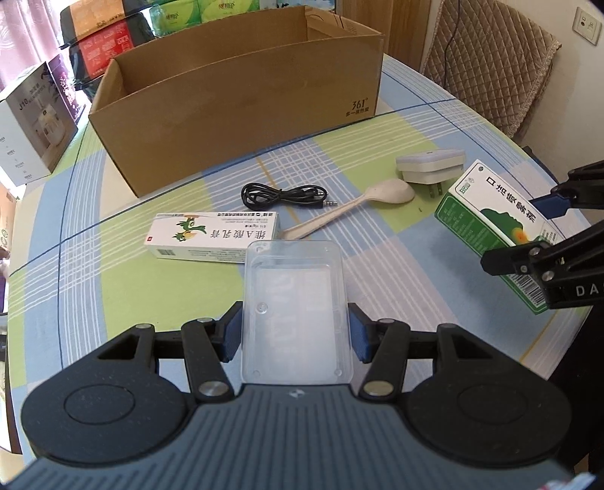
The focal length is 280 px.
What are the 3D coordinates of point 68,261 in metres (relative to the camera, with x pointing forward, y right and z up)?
(0.256, -0.276, -0.026)

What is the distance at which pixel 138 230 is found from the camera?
27.7 cm

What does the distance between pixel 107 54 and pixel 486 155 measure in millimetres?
657

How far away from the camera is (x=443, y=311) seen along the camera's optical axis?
0.21 metres

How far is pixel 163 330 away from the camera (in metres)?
0.21

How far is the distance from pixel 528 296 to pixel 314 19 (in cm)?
46.6

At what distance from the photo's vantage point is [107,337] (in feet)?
0.68

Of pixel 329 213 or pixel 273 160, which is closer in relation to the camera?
pixel 329 213

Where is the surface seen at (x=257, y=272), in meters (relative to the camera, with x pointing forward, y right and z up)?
(0.149, -0.021, -0.018)

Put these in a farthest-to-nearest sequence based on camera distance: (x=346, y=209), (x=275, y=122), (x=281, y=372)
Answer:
(x=275, y=122) > (x=346, y=209) > (x=281, y=372)

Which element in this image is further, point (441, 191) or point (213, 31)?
point (213, 31)

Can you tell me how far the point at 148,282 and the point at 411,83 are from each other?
514mm

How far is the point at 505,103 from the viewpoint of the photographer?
58.7 centimetres

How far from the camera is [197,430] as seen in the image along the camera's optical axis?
4.5cm

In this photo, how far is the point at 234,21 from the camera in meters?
0.34

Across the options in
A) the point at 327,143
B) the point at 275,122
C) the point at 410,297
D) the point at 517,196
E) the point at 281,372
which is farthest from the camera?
the point at 327,143

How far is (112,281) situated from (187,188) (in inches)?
5.35

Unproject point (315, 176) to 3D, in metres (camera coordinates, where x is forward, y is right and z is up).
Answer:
(0.305, 0.021, 0.070)

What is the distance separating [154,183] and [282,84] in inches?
7.17

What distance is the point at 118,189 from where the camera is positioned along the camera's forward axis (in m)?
0.31

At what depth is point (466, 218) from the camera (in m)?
0.16

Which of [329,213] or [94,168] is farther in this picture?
[94,168]

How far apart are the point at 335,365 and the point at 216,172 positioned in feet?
0.87
